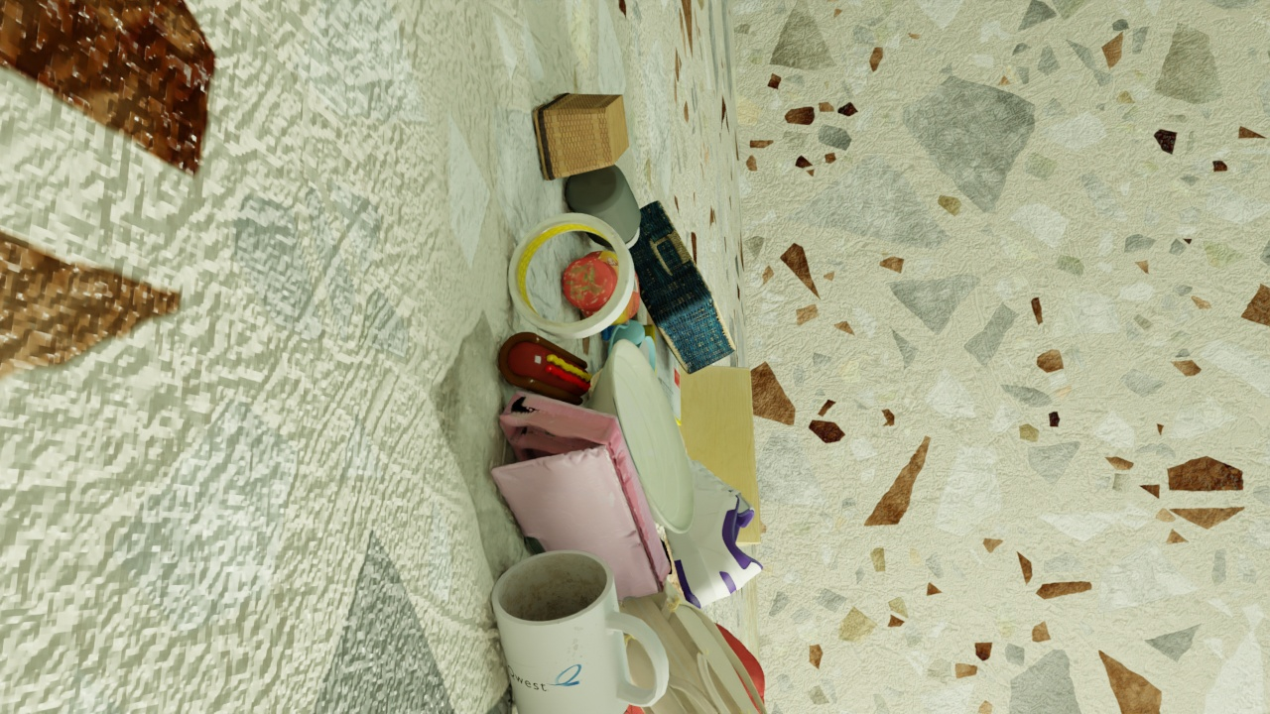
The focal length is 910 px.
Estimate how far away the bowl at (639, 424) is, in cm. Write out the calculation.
Endpoints: (604, 363), (692, 521)
Real span: about 15.8 cm
Span in the image = sqrt((692 - 604)^2 + (521 - 363)^2) = 181 px
Distance = focal length * real span / span in the image = 910 * 15.8 / 181 = 79.4 cm
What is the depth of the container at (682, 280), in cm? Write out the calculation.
Endpoints: (641, 209), (716, 362)
Real span: about 20.2 cm
Span in the image = sqrt((716 - 641)^2 + (362 - 209)^2) = 170 px
Distance = focal length * real span / span in the image = 910 * 20.2 / 170 = 108.1 cm
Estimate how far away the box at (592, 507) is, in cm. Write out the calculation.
Endpoints: (544, 397), (620, 597)
Real span: about 16.6 cm
Span in the image = sqrt((620 - 544)^2 + (597 - 397)^2) = 214 px
Distance = focal length * real span / span in the image = 910 * 16.6 / 214 = 70.6 cm
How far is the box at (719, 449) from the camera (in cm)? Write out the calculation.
Endpoints: (728, 366), (740, 544)
Real span: about 25.3 cm
Span in the image = sqrt((740 - 728)^2 + (544 - 366)^2) = 178 px
Distance = focal length * real span / span in the image = 910 * 25.3 / 178 = 129.3 cm
